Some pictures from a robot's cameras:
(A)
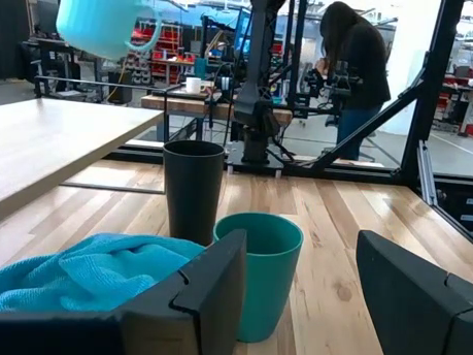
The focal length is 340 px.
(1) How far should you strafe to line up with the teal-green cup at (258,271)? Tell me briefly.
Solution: Roughly 25mm to the left for the teal-green cup at (258,271).
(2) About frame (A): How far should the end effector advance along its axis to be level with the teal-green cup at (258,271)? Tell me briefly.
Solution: Estimated 132mm.
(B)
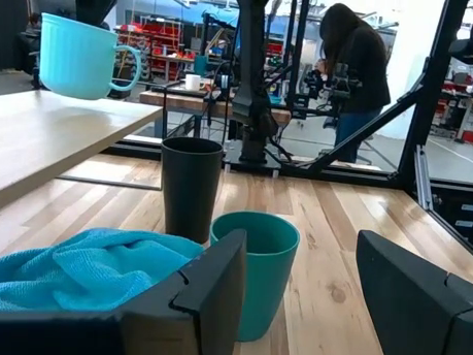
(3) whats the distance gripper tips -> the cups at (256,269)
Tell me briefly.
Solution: Distance is 166mm.
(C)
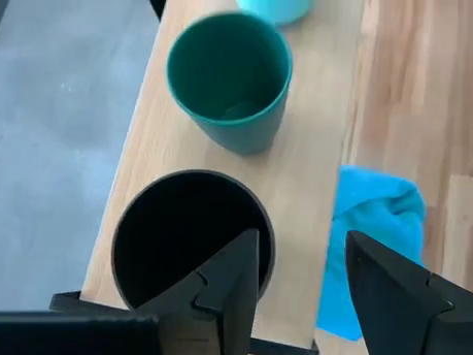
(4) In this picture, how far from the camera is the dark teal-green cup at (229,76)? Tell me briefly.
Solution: It's about 271mm away.
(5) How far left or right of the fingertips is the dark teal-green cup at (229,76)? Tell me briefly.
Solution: Roughly 50mm to the left.
